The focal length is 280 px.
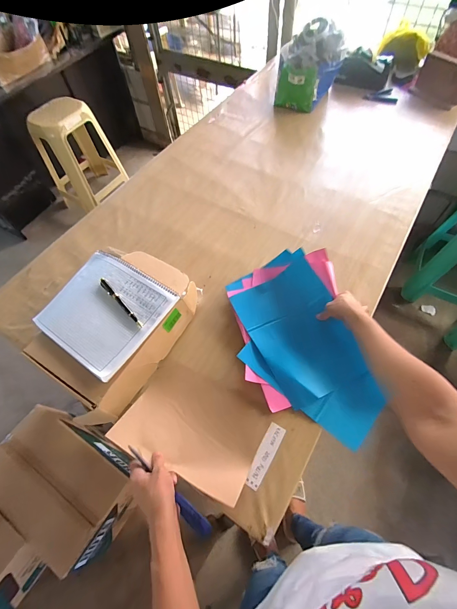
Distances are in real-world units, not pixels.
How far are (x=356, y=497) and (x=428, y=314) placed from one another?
113.0cm

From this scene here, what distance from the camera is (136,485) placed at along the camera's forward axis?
0.437 m

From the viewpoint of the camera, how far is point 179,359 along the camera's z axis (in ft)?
2.067

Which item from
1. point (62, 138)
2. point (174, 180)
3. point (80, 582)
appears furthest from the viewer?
point (62, 138)

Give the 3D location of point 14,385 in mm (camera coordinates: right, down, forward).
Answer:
(-1212, 459, 1617)

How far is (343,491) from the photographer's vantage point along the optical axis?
52.80 inches

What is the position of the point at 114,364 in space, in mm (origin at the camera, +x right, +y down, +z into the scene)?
(-215, 112, 536)

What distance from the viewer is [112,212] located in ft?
2.921

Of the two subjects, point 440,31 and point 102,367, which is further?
point 440,31

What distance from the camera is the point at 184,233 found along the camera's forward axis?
2.688 ft

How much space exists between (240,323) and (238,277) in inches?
6.14

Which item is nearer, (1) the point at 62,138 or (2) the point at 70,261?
(2) the point at 70,261

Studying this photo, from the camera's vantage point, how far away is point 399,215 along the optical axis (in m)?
0.839

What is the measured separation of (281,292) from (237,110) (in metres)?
0.945

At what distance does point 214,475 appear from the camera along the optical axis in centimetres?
50.6

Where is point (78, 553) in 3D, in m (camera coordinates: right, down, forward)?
(-0.449, 0.742, 0.850)

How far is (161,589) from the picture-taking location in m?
0.347

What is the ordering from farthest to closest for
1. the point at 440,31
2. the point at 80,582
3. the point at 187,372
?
the point at 440,31, the point at 80,582, the point at 187,372

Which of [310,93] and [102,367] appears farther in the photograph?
[310,93]

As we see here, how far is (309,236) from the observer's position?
2.631 feet

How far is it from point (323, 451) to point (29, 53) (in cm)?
291.6

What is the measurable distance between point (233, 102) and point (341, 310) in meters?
1.149

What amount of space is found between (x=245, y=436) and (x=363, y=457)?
115.7 cm
